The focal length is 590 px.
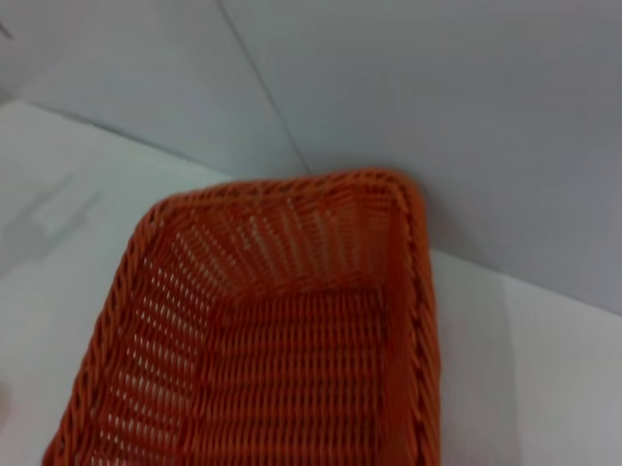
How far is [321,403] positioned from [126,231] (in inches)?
12.57

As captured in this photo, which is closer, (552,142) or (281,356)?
(552,142)

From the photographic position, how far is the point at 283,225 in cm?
43.8

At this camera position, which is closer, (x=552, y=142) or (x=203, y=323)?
(x=552, y=142)

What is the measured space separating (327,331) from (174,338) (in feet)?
0.39

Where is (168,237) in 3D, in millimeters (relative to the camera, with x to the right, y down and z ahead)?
(-114, 2, 452)

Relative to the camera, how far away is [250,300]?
19.84 inches

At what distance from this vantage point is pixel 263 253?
1.539 feet

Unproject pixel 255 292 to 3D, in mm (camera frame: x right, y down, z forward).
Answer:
(-54, 50, 506)

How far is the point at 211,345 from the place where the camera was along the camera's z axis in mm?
485

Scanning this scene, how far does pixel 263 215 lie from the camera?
43.1cm

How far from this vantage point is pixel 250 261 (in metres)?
0.48

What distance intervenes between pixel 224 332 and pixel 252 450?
0.360 feet

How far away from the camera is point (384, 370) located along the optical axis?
419 mm

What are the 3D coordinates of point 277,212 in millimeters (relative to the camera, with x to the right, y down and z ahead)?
(-29, -16, 426)

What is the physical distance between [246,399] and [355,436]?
9.2 cm

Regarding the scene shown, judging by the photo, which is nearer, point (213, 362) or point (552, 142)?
point (552, 142)

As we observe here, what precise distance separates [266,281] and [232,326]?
47 millimetres

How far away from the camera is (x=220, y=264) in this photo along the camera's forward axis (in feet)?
1.58

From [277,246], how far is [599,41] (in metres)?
0.28

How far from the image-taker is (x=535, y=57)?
25.8 cm
